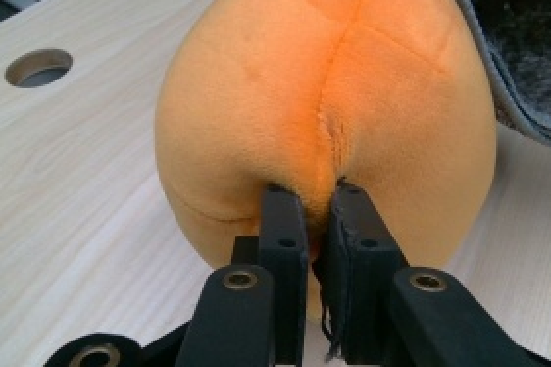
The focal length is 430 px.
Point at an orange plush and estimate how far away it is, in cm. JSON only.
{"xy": [324, 91], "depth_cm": 12.6}
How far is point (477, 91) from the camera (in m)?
0.126
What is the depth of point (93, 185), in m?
0.250
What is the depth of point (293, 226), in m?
0.088
